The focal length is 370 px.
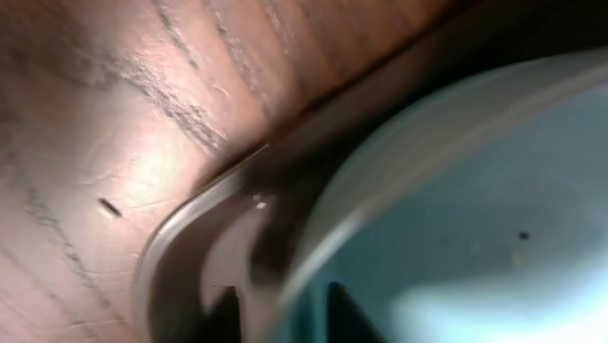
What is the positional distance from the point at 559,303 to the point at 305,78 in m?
0.095

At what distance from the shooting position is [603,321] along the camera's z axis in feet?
0.354

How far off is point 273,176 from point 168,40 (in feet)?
0.129

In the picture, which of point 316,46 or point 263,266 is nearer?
point 316,46

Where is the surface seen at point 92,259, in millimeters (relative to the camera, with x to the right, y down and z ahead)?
(-62, 26, 104)

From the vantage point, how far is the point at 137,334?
11.7 cm

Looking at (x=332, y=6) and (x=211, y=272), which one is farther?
(x=211, y=272)

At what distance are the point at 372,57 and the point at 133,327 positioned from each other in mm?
108

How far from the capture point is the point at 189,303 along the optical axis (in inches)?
4.30

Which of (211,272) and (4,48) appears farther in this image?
(211,272)

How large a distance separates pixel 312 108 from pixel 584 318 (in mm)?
99

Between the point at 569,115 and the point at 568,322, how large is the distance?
65 millimetres

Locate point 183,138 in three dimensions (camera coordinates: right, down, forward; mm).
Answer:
(-30, -8, 90)

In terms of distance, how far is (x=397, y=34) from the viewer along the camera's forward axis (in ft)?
0.267

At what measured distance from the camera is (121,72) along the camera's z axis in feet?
0.273

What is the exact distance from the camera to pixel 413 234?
0.096 m

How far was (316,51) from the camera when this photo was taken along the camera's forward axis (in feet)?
0.271

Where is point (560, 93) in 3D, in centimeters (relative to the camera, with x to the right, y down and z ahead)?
(5.3, -1.6, 7.9)

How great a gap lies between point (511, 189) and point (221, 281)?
80 mm

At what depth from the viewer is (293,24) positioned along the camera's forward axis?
0.080 metres

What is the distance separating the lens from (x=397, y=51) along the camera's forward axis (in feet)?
0.272
